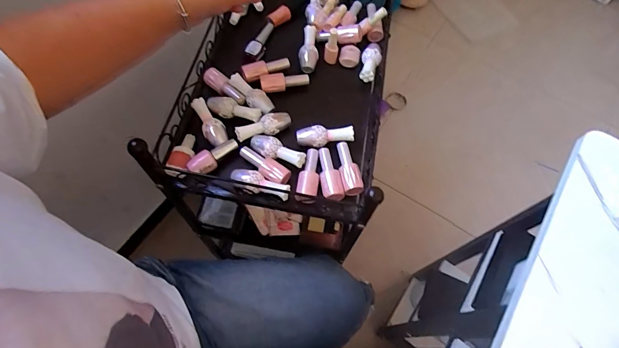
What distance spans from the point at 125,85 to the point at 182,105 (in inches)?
5.84

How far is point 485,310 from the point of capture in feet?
1.792

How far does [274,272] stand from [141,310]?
315 mm

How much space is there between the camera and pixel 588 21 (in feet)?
5.640

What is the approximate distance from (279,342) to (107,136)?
1.686 feet

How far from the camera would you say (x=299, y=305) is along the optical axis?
594 mm

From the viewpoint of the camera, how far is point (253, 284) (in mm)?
581

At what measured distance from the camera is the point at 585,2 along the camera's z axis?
174.7cm

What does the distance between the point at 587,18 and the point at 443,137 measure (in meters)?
1.161

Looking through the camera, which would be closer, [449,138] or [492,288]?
[492,288]

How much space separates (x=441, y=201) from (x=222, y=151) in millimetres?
1022

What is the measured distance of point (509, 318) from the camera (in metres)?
0.390

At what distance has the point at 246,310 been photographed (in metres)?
0.549

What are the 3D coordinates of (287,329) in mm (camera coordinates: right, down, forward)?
(-35, 254, 575)

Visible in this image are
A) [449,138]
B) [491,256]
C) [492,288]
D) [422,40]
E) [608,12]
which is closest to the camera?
[492,288]

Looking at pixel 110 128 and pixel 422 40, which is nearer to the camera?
pixel 110 128

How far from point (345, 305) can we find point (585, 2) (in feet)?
6.655

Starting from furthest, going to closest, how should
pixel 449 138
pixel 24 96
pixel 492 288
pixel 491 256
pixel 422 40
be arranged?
pixel 422 40 > pixel 449 138 > pixel 491 256 > pixel 492 288 > pixel 24 96

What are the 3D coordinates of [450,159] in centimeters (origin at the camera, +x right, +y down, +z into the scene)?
(51.7, -5.1, 129.3)

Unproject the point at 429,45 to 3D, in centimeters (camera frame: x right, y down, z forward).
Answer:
(51.6, -55.0, 151.7)

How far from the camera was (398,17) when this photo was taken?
1520mm

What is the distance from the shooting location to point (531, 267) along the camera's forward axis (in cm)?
42.2

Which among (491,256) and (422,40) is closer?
(491,256)
